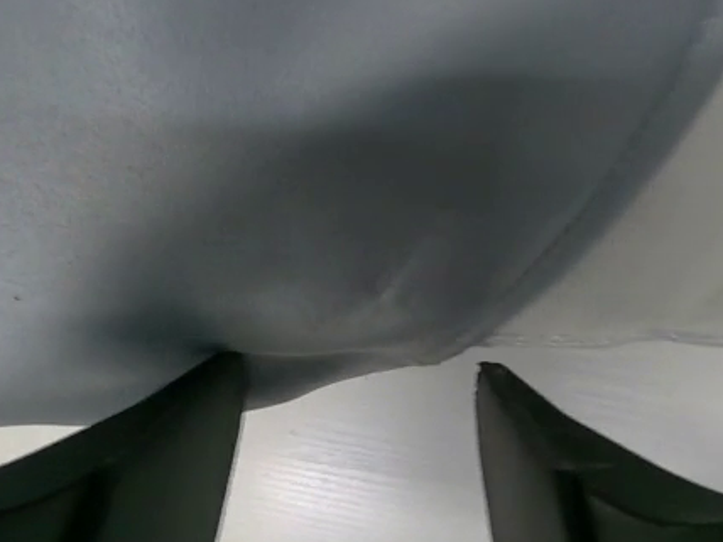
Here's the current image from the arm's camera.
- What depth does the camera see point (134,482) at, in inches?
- The depth is 3.4 in.
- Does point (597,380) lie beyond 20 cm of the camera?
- yes
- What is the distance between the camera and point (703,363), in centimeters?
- 25.2 cm or so.
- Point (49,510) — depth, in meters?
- Close to 0.067 m.
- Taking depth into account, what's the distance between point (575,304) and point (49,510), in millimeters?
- They're about 191 mm apart.
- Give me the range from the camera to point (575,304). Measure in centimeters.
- That's 22.6 cm.
